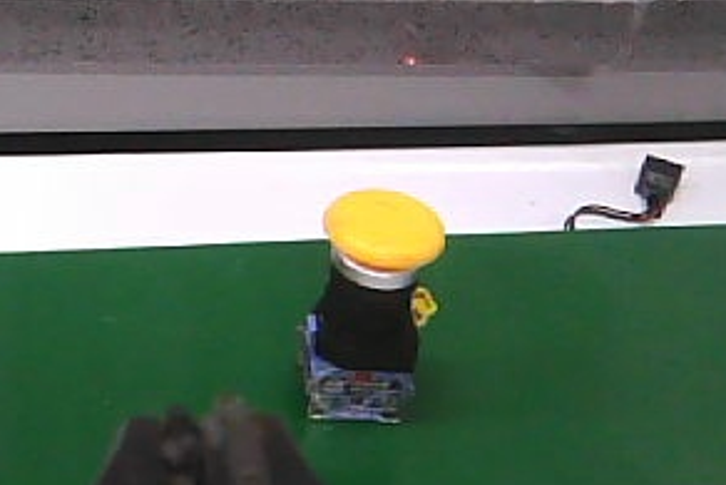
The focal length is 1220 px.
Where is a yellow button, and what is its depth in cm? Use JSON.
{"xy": [386, 232], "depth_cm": 37.8}
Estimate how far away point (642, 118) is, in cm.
71.9
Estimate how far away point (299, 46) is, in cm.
63.2
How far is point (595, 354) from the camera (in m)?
0.447
